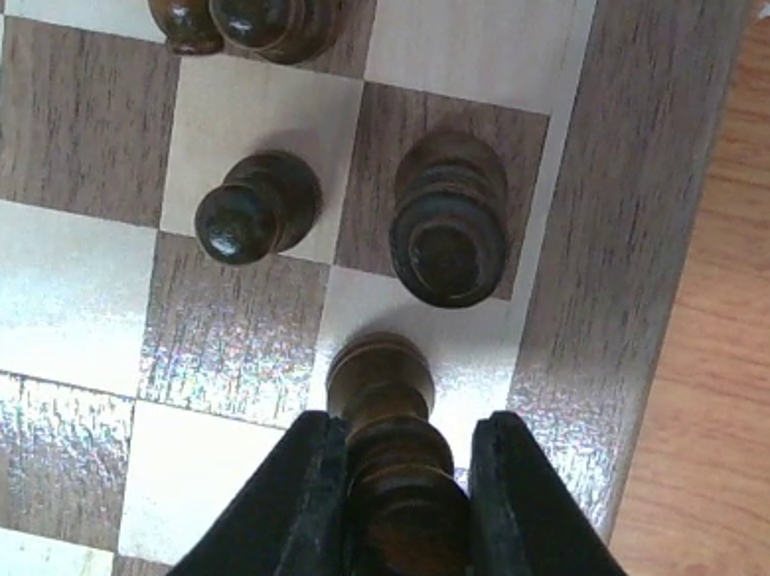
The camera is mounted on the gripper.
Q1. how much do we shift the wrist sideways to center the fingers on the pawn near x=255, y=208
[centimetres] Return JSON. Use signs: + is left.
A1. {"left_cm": 2.1}

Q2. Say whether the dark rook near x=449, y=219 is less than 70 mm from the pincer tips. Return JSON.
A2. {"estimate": true}

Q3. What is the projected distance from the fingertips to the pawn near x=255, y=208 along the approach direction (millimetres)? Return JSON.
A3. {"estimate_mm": 18}

